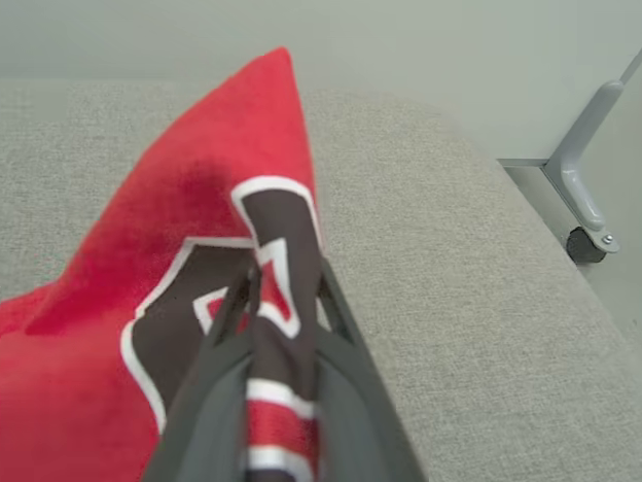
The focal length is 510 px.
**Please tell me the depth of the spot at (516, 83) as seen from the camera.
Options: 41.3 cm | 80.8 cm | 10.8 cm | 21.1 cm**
80.8 cm

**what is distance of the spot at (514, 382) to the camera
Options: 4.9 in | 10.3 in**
10.3 in

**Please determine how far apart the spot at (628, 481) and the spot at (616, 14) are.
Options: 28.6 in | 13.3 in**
28.6 in

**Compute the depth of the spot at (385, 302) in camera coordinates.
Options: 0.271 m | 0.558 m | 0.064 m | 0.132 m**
0.271 m

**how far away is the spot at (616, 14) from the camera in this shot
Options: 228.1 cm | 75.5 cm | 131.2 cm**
75.5 cm

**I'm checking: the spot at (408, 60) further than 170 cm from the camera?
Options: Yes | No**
No

